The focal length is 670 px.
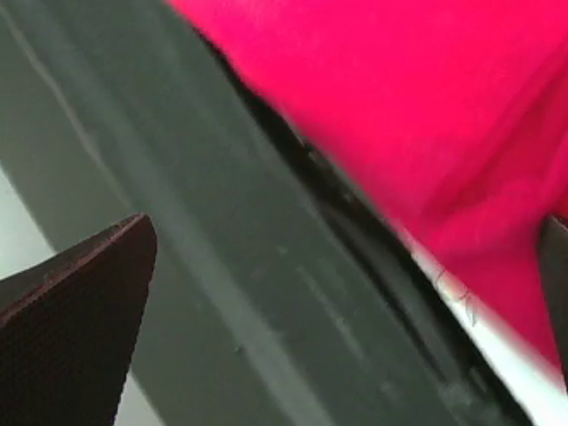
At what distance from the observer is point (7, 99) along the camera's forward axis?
0.270m

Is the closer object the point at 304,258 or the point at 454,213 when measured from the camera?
the point at 454,213

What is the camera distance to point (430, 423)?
19.4 centimetres

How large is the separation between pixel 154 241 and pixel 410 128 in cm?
6.3

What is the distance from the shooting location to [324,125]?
16.6cm

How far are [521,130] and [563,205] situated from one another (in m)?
0.018

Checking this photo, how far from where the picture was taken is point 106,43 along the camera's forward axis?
0.745 ft

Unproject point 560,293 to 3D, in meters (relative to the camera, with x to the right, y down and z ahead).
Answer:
(0.055, 0.016, 0.130)

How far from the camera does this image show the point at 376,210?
0.606 feet

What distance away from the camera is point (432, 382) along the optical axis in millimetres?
190

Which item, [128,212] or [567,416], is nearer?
[567,416]

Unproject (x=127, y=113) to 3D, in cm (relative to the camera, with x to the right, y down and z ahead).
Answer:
(-5.3, -3.4, 23.1)

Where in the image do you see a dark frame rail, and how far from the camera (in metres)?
[231, 292], 0.227 metres

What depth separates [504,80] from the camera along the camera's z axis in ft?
0.448

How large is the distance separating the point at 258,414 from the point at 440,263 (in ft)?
0.343

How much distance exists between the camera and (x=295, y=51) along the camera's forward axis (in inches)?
6.43

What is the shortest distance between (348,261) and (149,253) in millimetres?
66

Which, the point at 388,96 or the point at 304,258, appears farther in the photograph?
the point at 304,258
